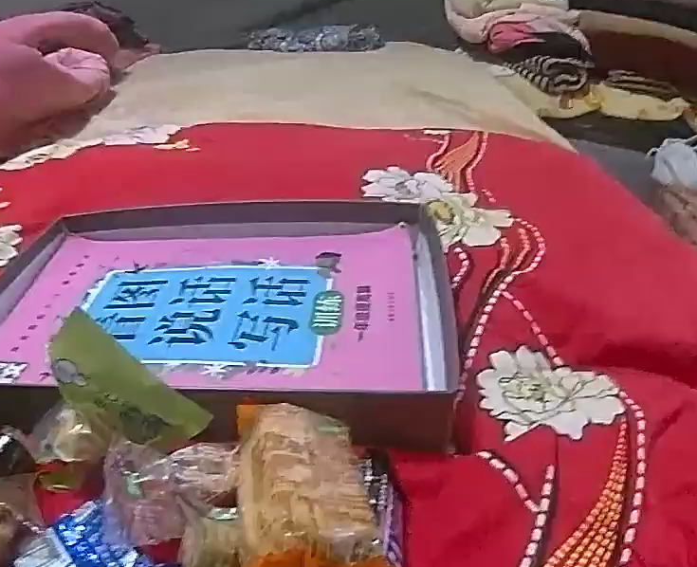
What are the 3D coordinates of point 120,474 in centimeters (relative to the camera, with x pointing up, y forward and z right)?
(-7.2, 20.6, -8.9)

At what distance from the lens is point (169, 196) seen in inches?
21.90

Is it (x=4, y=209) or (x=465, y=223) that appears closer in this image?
(x=465, y=223)

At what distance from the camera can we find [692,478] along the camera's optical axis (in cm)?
24.5

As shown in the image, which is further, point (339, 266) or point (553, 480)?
point (339, 266)

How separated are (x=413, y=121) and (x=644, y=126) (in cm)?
107.9

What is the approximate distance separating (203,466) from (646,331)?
0.29m

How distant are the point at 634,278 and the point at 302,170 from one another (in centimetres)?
35.3

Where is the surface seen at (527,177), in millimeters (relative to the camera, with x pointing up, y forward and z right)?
(119, 599, 190)

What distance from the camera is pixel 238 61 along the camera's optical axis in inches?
61.63

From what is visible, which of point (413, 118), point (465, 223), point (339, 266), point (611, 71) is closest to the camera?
point (339, 266)

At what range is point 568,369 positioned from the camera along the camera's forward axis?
13.34 inches

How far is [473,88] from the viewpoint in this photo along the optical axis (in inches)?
44.07

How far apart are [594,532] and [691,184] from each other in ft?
4.58

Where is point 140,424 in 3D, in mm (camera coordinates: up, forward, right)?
(-61, 241, -92)

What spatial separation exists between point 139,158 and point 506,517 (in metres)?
0.60

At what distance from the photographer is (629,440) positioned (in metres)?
0.26

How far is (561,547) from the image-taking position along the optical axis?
0.701 ft

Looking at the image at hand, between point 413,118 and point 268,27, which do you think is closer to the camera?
point 413,118

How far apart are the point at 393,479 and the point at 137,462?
0.10 meters

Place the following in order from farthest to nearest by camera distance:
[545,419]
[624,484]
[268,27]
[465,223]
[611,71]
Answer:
[268,27], [611,71], [465,223], [545,419], [624,484]

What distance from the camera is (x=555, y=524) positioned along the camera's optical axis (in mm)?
223

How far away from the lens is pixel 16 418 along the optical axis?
0.26 meters
